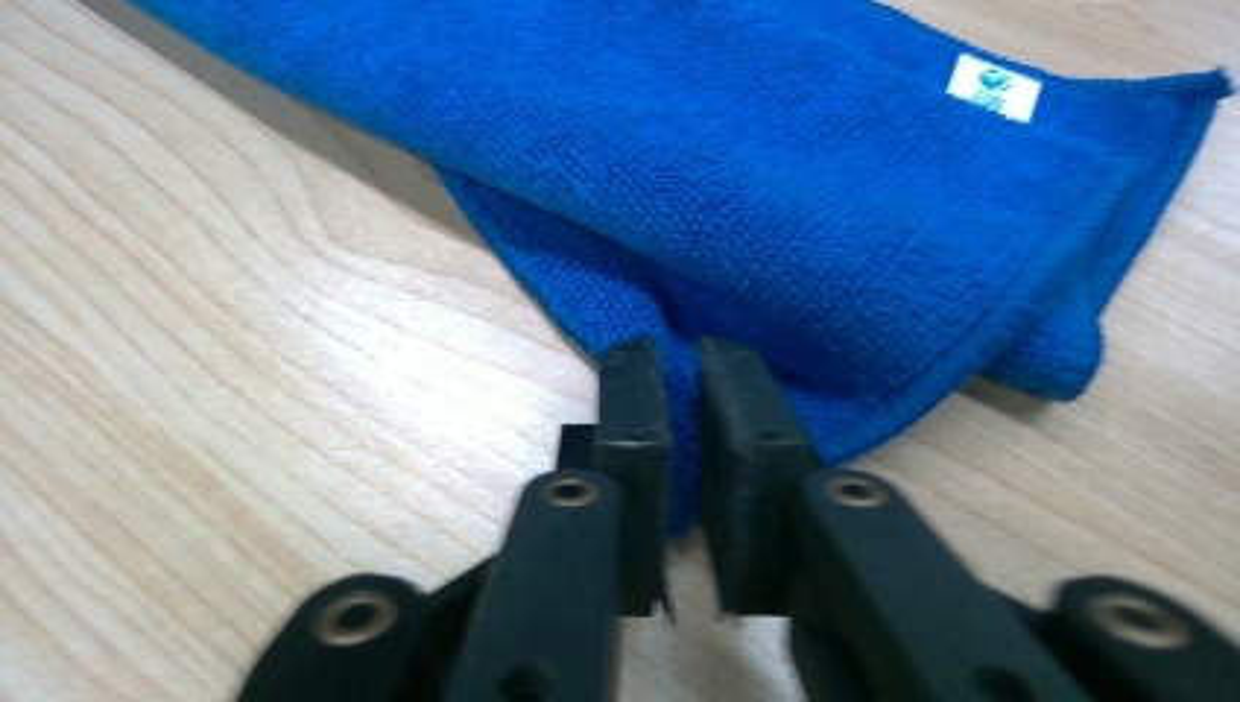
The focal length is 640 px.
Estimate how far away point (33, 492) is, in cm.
10.7
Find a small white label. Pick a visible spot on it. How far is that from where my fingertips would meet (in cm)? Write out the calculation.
Where the fingertips would meet: pixel (668, 399), depth ≈ 11.2 cm
Small white label: pixel (992, 86), depth ≈ 15.6 cm
Ahead = object depth - fingertip depth = 15.6 - 11.2 = 4.4 cm
Right of the fingertips ≈ 8.4 cm
Down from the fingertips ≈ -7.4 cm
Straight-line distance = sqrt(ahead^2 + right^2 + down^2) = sqrt(4.4^2 + 8.4^2 + (-7.4)^2) = 12.0 cm
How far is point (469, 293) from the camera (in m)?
0.129
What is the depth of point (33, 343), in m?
0.122
